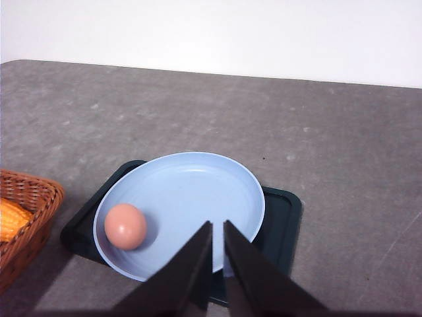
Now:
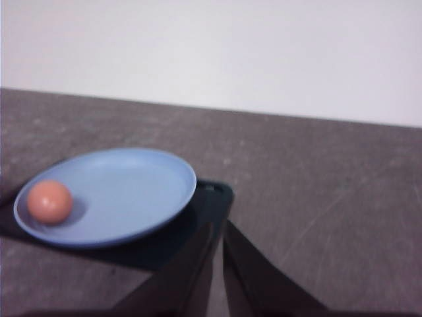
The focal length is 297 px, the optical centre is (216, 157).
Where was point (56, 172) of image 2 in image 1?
[125, 184]
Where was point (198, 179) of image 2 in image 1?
[263, 187]
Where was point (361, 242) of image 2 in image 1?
out of view
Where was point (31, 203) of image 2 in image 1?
[110, 230]
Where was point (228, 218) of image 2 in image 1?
[299, 239]
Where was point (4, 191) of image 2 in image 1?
[80, 200]
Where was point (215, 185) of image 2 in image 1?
[281, 195]
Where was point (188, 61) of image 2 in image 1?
[242, 26]
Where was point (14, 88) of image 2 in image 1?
[66, 61]
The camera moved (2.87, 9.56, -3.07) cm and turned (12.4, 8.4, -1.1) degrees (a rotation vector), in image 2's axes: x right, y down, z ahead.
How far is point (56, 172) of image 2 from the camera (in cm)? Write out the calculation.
Match in image 1: (125, 184)
Lens distortion: small
Corrected for the turn = (125, 184) rotated by (-12.4, -8.4, 1.1) degrees = (68, 253)
Shift in y = 253 − 172 = 81 px
Pixels from centre = 253 − 157 = 96 px
Depth = (focal length × move down − pixels from centre × move ahead) / shift = (297 × 9.56 − 96 × (-3.07)) / 81 = (2839.32 − (-294.72)) / 81 = 3134.04 / 81 = 38.7 cm
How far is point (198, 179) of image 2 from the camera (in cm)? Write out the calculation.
Match in image 1: (263, 187)
Lens distortion: small
Corrected for the turn = (263, 187) rotated by (-12.4, -8.4, 1.1) degrees = (219, 254)
Shift in y = 254 − 179 = 75 px
Pixels from centre = 254 − 157 = 97 px
Depth = (focal length × move down − pixels from centre × move ahead) / shift = (297 × 9.56 − 97 × (-3.07)) / 75 = (2839.32 − (-297.79)) / 75 = 3137.11 / 75 = 41.8 cm
